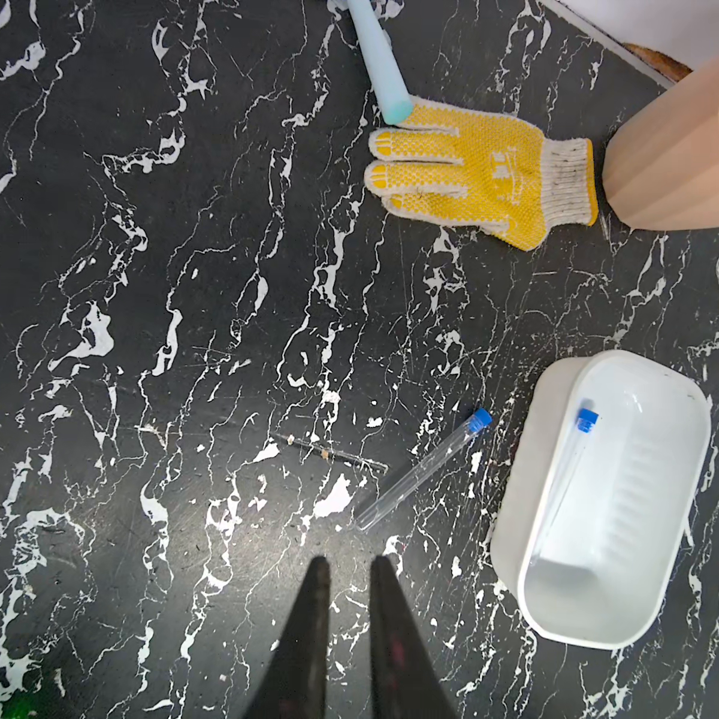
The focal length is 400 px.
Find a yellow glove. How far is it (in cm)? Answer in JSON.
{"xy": [474, 168], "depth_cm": 36.2}
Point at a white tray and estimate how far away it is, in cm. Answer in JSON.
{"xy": [586, 590], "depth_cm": 41.6}
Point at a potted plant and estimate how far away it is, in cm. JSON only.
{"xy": [694, 156], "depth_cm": 31.1}
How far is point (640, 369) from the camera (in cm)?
36.6
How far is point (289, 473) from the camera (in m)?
0.353
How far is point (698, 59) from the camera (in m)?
0.422
